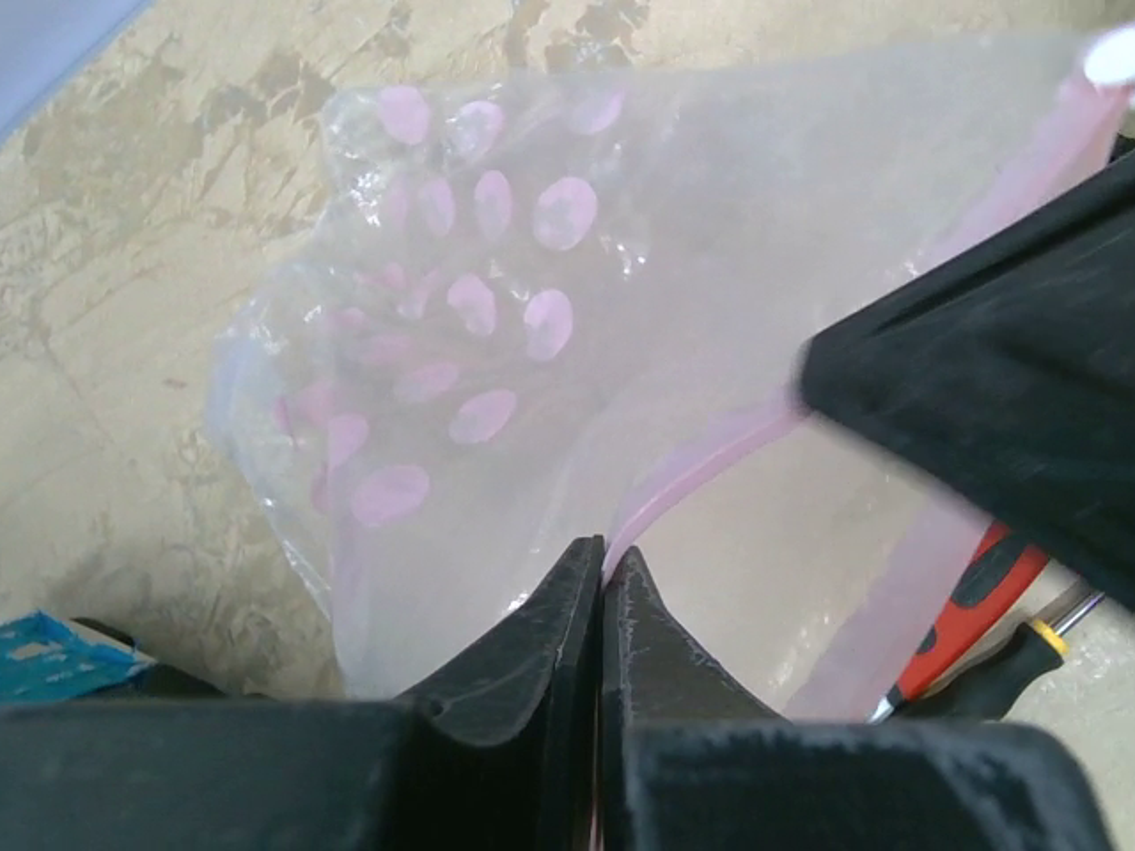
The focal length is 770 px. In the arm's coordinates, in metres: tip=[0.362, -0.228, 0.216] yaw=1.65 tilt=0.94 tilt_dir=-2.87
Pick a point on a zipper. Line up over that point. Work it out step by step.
Zipper: pixel (703, 465)
Spot straight below the gripper: (738, 517)
Offset right in the image ≈ -0.016 m
Offset up in the image ≈ 0.023 m
Image right, in the arm's axes = (cos(yaw), sin(yaw)) = (cos(1.65), sin(1.65)) = (-0.079, 0.997)
Image up, in the arm's axes = (-sin(yaw), cos(yaw)) = (-0.997, -0.079)
Move = offset right × image right + offset up × image up = -0.016 × (-0.079, 0.997) + 0.023 × (-0.997, -0.079) = (-0.022, -0.018) m
New position = tip + move = (0.362, -0.228) + (-0.022, -0.018) = (0.340, -0.246) m
Distance to move = √((-0.022)² + (-0.018)²) = 0.028 m
Lined up already (within 0.02 m)? 0.028 ≥ 0.02, so no
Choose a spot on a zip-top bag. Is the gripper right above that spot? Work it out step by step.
Zip-top bag: pixel (470, 320)
Spot straight below the gripper: (738, 517)
Offset right in the image ≈ -0.130 m
Offset up in the image ≈ 0.094 m
Image right, in the arm's axes = (cos(yaw), sin(yaw)) = (cos(1.65), sin(1.65)) = (-0.079, 0.997)
Image up, in the arm's axes = (-sin(yaw), cos(yaw)) = (-0.997, -0.079)
Move = offset right × image right + offset up × image up = -0.130 × (-0.079, 0.997) + 0.094 × (-0.997, -0.079) = (-0.083, -0.137) m
New position = tip + move = (0.362, -0.228) + (-0.083, -0.137) = (0.279, -0.365) m
Distance to move = √((-0.083)² + (-0.137)²) = 0.160 m
Lined up (within 0.02 m)? 0.160 ≥ 0.02, so no
